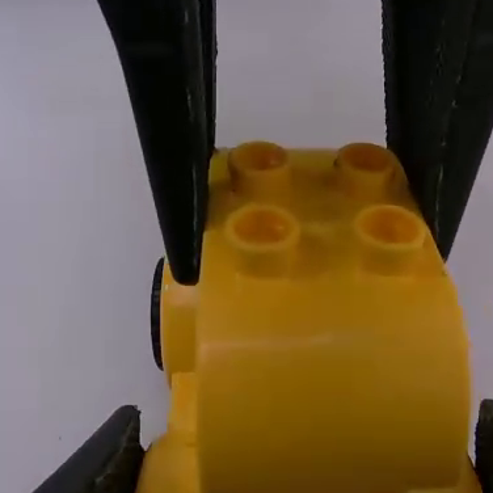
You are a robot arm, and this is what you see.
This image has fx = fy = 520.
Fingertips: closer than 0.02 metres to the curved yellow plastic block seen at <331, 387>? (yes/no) no
